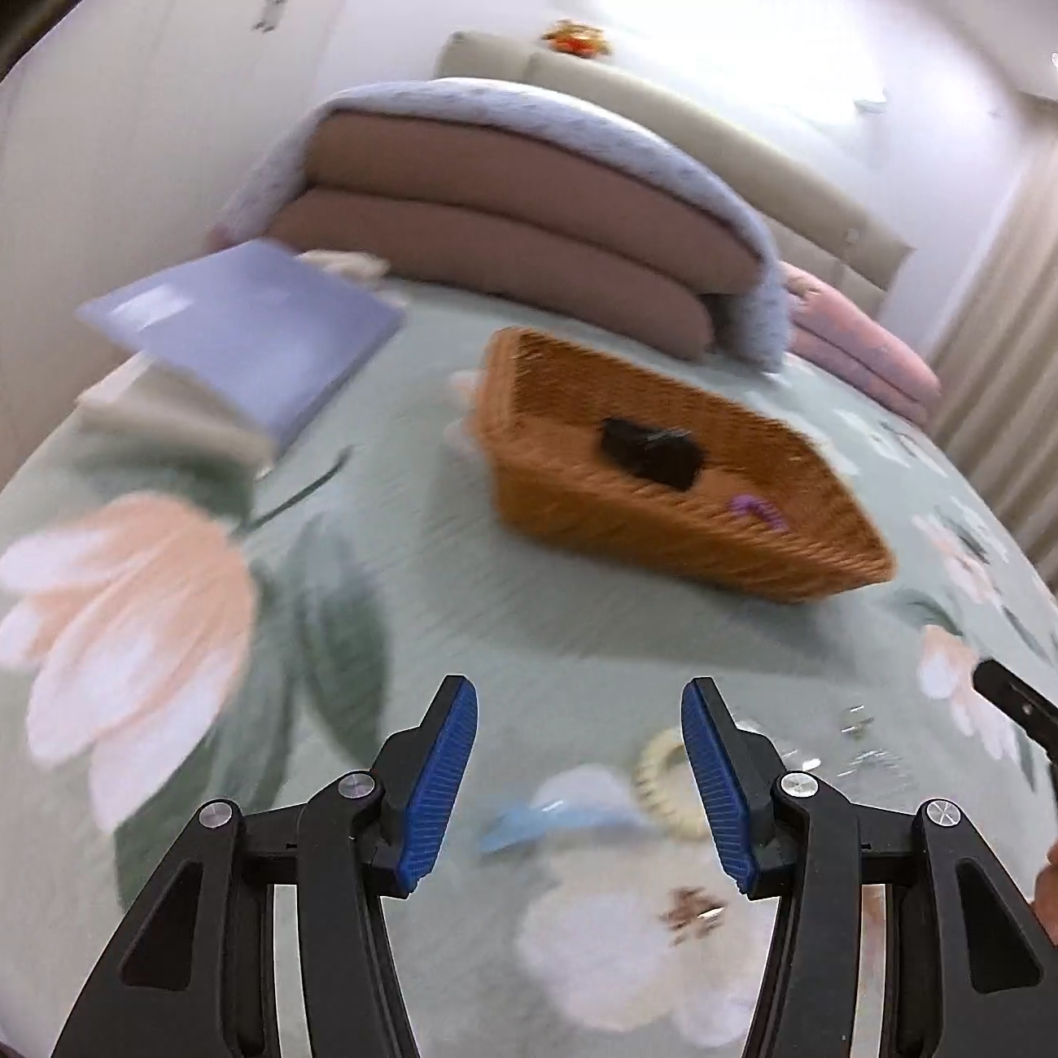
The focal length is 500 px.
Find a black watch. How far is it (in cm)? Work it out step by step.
Pixel: (649, 452)
Opposite edges: (600, 433), (702, 468)
Span in the image = √((702 - 600)² + (468 - 433)²) = 108 px
True span ≈ 6.9 cm
Depth = focal length × true span / span in the image = 500 × 6.9 / 108 = 31.9 cm
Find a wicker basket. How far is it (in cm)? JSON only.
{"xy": [675, 542], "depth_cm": 26.3}
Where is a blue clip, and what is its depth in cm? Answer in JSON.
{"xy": [545, 823], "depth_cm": 17.1}
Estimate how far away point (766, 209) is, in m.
1.367
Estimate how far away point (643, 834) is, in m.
0.180
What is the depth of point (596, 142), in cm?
45.5
